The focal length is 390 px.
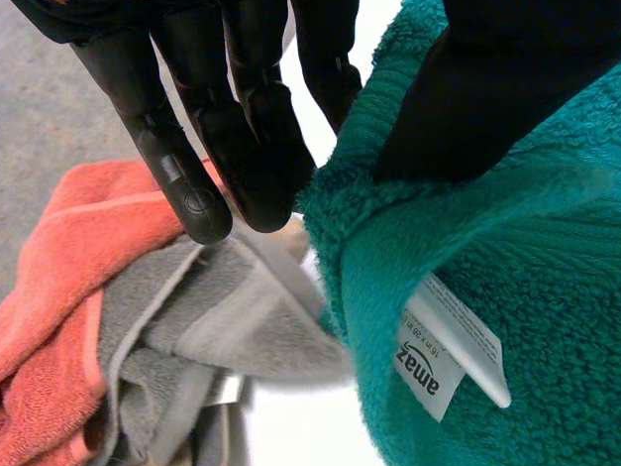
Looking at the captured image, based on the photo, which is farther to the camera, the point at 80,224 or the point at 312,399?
the point at 80,224

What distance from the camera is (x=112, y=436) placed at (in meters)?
0.25

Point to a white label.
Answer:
(444, 353)

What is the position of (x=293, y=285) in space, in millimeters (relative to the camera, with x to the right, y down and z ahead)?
(-10, 33, 243)

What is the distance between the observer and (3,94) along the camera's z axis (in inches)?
18.14

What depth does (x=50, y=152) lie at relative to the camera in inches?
19.40

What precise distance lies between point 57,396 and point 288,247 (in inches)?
6.91

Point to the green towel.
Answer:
[508, 274]

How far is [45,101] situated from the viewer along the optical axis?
48.1cm

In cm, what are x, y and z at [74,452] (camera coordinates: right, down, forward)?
(-14.7, 13.7, 23.9)

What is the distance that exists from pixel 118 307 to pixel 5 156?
1.187 feet

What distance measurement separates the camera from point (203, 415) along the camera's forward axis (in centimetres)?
24.7

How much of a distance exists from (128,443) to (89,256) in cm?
12.8

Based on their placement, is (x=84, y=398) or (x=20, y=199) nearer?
(x=84, y=398)

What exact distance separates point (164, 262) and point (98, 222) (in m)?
0.07

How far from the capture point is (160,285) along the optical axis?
0.24 meters

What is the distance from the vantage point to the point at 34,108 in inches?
18.79

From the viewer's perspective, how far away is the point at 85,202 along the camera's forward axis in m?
0.31

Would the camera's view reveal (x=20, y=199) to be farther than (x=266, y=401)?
Yes
